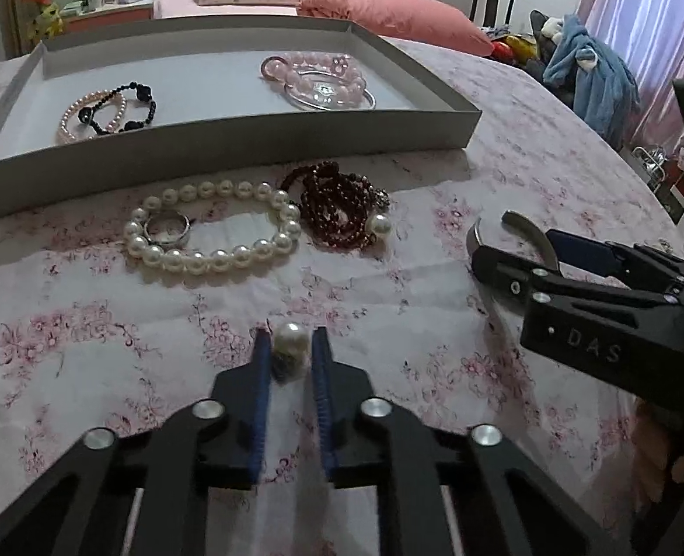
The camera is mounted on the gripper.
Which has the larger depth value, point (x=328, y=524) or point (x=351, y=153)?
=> point (x=351, y=153)
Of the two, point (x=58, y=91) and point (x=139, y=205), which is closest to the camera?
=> point (x=139, y=205)
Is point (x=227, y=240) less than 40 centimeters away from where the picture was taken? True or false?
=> true
